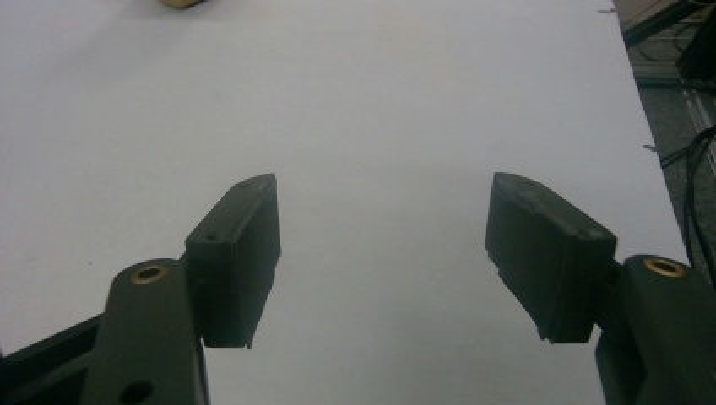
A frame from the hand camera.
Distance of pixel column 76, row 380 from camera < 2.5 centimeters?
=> No
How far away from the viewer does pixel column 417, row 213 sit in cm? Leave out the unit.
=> 17.2
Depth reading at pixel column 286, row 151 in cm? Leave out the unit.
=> 20.2
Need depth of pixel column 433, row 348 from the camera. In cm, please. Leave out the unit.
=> 13.8
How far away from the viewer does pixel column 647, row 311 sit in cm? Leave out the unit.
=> 5.7
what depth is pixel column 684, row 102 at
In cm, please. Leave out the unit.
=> 113.3
